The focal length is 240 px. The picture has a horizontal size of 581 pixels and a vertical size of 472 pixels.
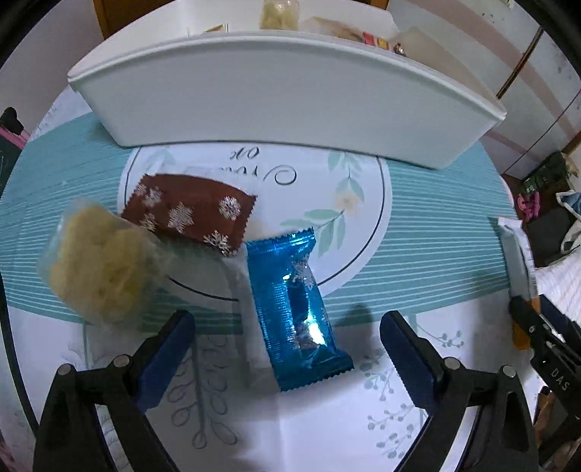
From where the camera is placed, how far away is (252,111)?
130 millimetres

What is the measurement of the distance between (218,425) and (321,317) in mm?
83

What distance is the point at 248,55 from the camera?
9.0 cm

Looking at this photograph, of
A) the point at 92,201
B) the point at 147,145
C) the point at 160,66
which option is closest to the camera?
the point at 160,66

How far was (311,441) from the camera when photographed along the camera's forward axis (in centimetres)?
9.1

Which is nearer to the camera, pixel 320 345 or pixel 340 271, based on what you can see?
pixel 320 345

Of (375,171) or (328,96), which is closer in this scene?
(328,96)

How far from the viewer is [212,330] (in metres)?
0.11

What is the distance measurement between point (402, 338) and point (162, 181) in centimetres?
15.3

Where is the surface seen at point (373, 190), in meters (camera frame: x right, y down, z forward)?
(0.059, -0.033, 0.157)

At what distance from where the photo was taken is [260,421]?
0.09 meters

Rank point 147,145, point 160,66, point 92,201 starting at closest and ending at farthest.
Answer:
point 160,66 < point 92,201 < point 147,145

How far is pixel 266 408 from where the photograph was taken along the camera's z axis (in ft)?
0.32

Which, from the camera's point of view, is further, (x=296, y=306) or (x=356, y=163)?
(x=356, y=163)

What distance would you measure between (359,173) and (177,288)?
142 millimetres

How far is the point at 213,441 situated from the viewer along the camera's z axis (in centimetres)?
8.5

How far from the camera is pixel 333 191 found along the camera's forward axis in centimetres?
15.2

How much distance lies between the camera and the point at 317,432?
0.09 metres

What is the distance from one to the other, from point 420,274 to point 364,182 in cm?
7.4

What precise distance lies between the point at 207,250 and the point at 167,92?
0.10 m

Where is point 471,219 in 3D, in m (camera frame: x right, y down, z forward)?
(0.161, -0.017, 0.163)

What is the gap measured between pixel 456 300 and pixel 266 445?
155 mm

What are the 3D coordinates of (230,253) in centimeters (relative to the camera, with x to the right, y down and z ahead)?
(-3.1, 0.9, 11.9)
